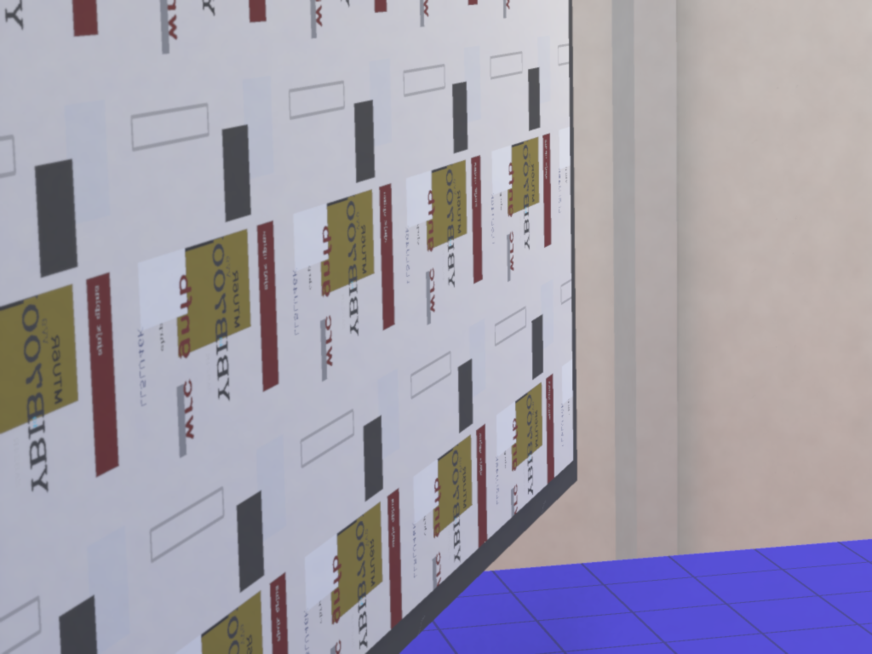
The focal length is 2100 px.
Does pixel x=675, y=260 lie farther from the camera than pixel x=93, y=398? Yes or no?
Answer: Yes.
How far does the camera sit from pixel x=461, y=190? Answer in cm. Number only.
Answer: 72.5
how far away is pixel x=336, y=321 from pixel x=675, y=260
Answer in cm. Number only.
Answer: 243.9
How far apart are pixel x=501, y=533 and pixel x=461, y=190 in real space, point to point? Answer in cm. Number only.
Answer: 14.1
distance camera pixel x=631, y=220
Answer in cm. Number only.
Answer: 301.4
Camera distance of pixel x=501, y=533? Answer in cm. Number only.
Answer: 78.9
Work out how far pixel x=791, y=522 is from the camera's viewpoint. Answer in cm. Number only.
Answer: 304.6
